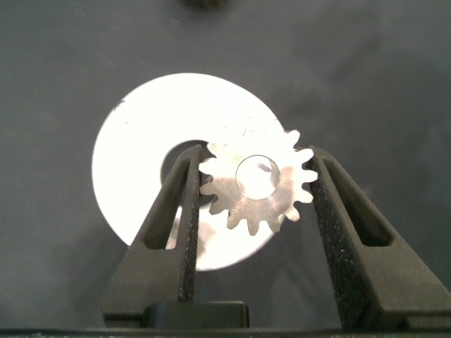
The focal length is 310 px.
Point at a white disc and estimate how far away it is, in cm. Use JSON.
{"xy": [187, 107], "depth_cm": 21.2}
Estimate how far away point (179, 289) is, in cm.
6.8
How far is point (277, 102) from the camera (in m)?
0.217
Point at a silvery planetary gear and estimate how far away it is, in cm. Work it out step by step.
Location: (256, 170)
Endpoints: (251, 135), (265, 222)
Size in the image = √((265 - 251)² + (222 - 135)²) = 88 px
Physical size ≈ 3.1 cm
Distance = focal length · physical size / size in the image = 310 · 3.1 / 88 = 10.9 cm
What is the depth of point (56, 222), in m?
0.224
